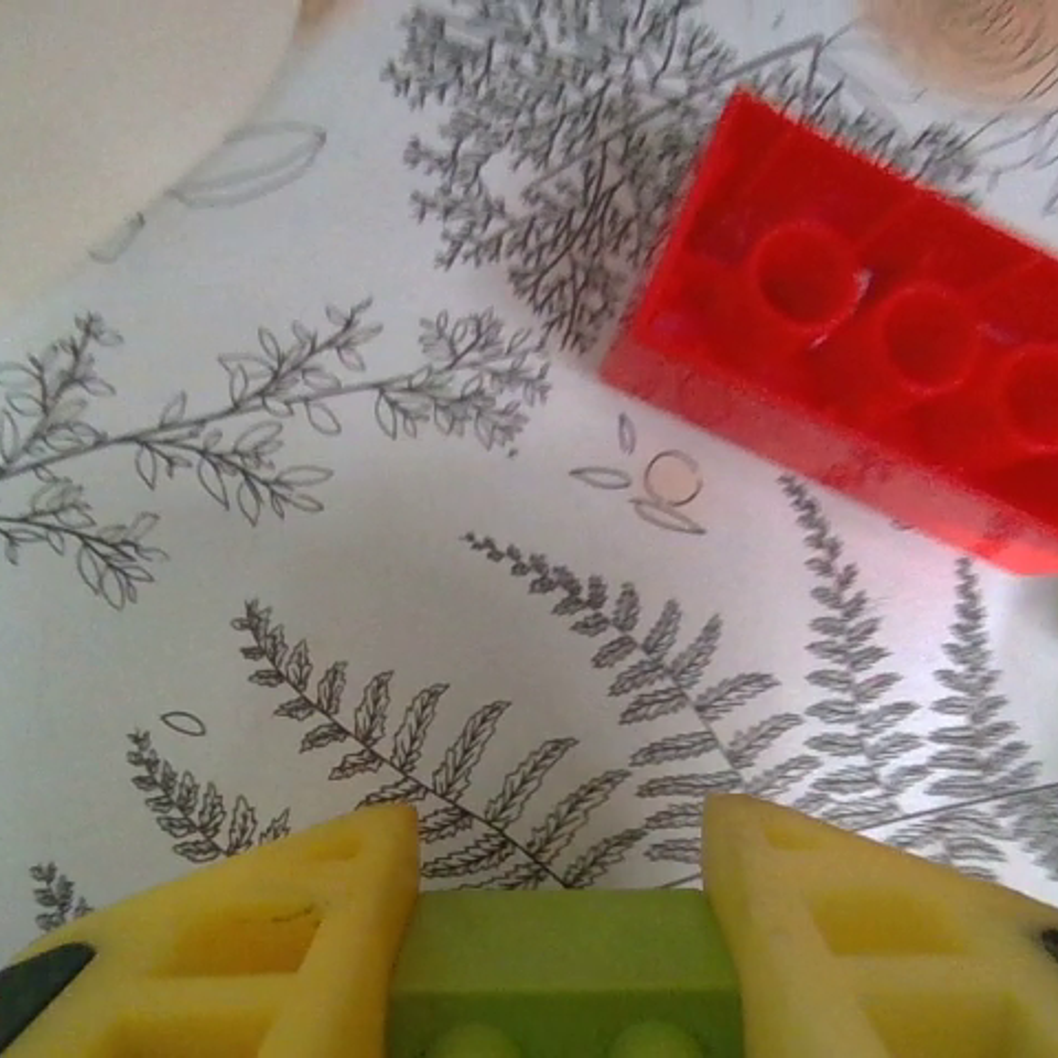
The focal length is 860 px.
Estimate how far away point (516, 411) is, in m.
0.11
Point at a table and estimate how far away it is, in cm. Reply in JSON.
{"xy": [278, 574], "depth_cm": 10.5}
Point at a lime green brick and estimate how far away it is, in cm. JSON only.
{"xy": [552, 999], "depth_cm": 7.2}
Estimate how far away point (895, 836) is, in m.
0.12
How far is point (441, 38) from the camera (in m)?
0.11
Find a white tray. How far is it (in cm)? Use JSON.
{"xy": [14, 133], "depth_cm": 10.2}
